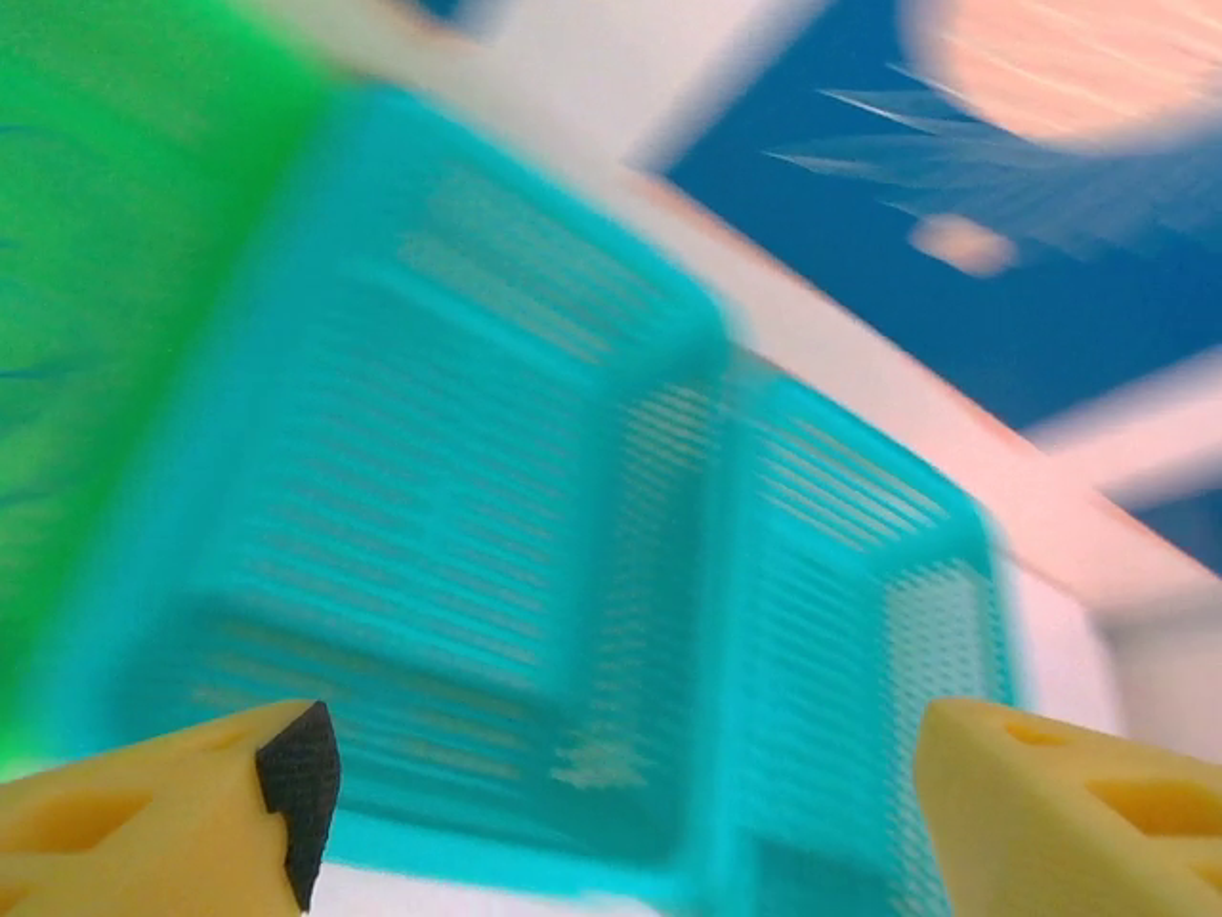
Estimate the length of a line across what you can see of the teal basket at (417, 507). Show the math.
True size ≈ 25.6 cm
Edges: (180, 397), (701, 652)
Apparent size = √((701 - 180)² + (652 - 397)²) = 580 px
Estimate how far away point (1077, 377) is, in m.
0.561
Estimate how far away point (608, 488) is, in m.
0.485
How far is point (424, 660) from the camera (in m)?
0.388
